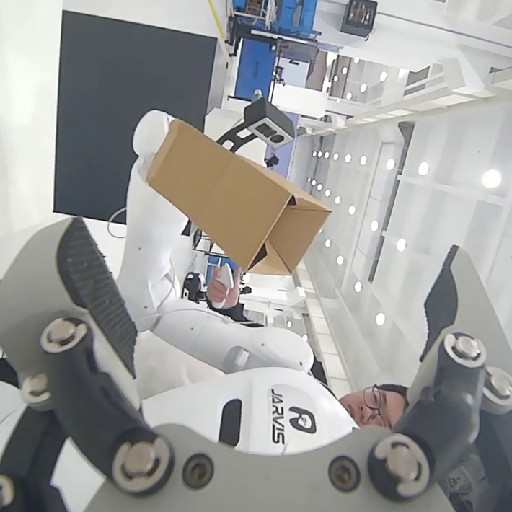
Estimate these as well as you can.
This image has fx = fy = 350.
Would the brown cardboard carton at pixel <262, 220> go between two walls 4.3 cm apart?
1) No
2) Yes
1)
